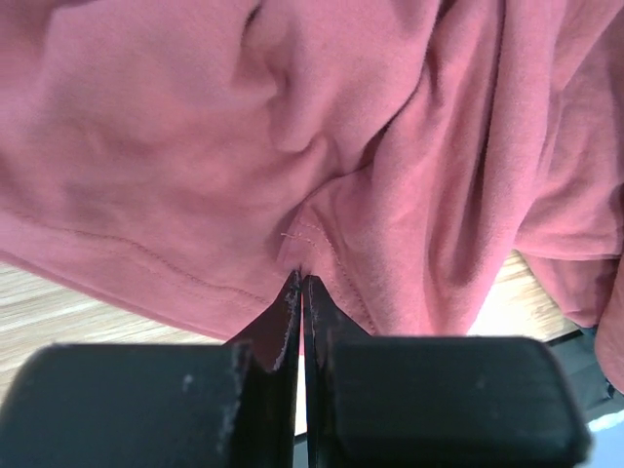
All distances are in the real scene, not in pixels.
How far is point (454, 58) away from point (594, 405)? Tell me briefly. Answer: 33.0 cm or so.
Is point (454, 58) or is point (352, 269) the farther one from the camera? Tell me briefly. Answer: Point (352, 269), I'd say.
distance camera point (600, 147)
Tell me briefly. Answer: Roughly 16.4 cm.
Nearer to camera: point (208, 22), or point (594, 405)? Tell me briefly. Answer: Point (208, 22) sits closer.
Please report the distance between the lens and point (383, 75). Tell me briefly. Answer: It's 10.7 cm away.
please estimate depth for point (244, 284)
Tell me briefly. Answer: Roughly 16.2 cm from the viewpoint.
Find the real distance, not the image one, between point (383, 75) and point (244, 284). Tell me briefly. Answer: About 9.9 cm, straight-line.
